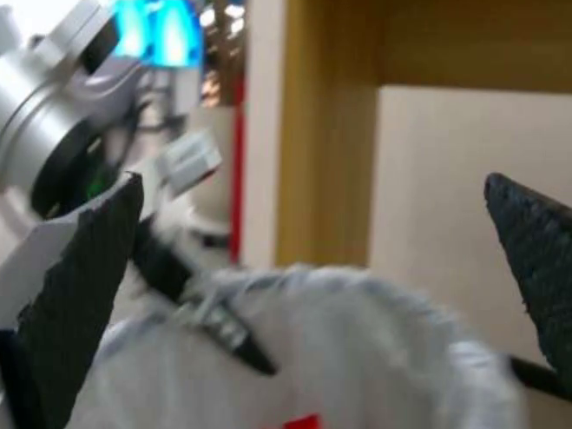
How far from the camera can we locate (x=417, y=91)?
45.70 inches

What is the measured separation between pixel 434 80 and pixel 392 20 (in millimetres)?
133

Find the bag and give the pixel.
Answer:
[352,373]

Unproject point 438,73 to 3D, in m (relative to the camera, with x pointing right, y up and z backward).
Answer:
(0.315, 0.219, -0.860)

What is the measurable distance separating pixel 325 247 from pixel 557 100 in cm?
66.8

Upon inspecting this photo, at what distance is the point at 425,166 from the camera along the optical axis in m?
1.18

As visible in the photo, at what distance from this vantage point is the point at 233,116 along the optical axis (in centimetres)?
180.4

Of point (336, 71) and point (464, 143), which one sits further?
point (464, 143)

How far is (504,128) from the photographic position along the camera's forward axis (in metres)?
1.07

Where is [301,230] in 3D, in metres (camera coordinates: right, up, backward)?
(0.025, -0.019, -0.697)

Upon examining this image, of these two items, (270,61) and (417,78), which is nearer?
(417,78)

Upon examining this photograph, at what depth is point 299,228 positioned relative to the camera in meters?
0.69

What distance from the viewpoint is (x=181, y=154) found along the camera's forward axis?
287 mm

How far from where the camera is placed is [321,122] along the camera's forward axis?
71.8cm

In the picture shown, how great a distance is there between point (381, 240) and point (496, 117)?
407 mm

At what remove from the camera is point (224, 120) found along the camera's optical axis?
179.0cm

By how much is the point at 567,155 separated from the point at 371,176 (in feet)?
1.62

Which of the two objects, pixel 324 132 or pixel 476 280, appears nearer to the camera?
pixel 324 132
